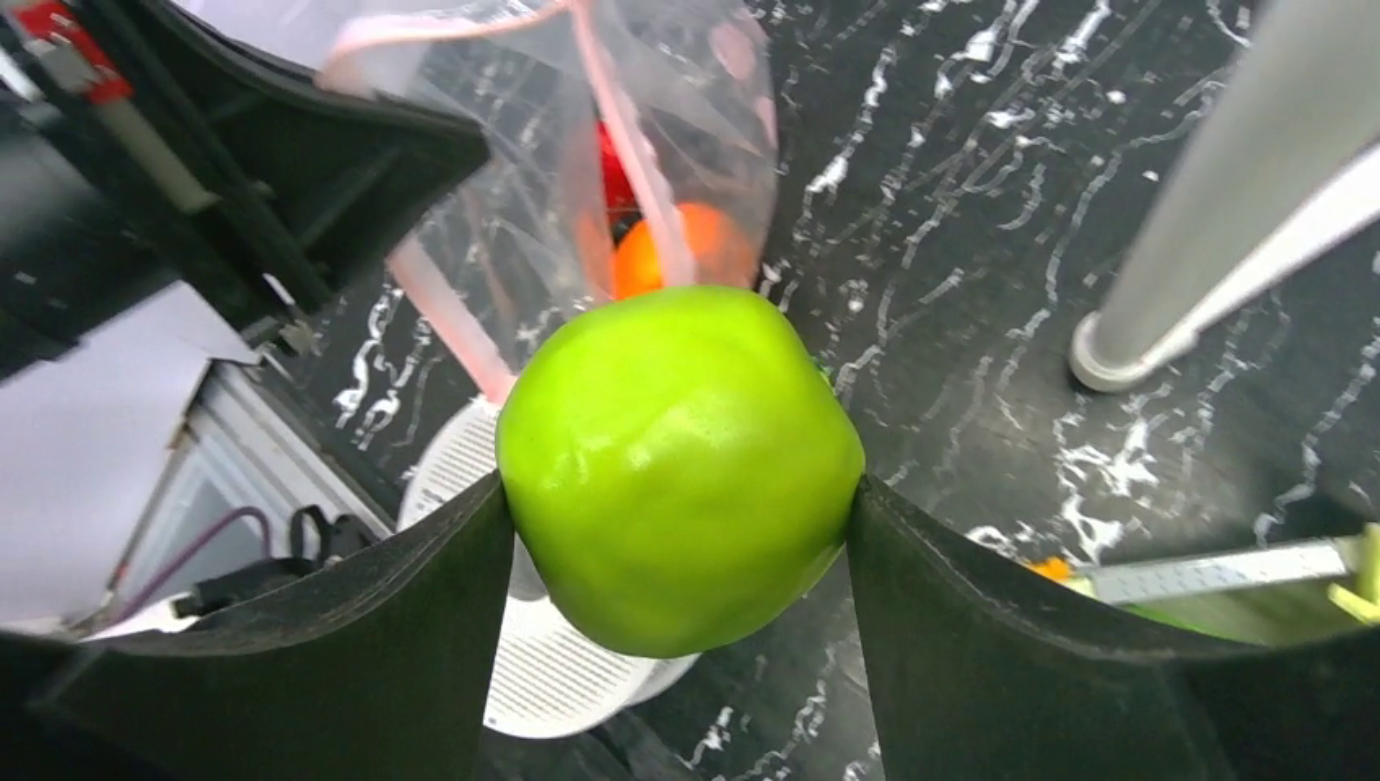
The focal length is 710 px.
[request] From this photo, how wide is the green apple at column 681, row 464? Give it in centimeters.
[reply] Roughly 6.7cm
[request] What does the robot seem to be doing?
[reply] Picking up or moving a green apple
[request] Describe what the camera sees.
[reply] Two dark gripper fingers hold a shiny green apple-like object in front of the camera. Behind it is a black surface with white marble-like veins, with a clear bag trimmed in pink and some white rounded pieces on it. A pale post stands at the upper right, and dark equipment fills the upper left.
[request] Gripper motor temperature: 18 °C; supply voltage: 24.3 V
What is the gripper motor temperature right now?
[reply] The gripper motor temperature is 18 °C.
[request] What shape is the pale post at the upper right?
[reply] It is long and straight with a rounded end.
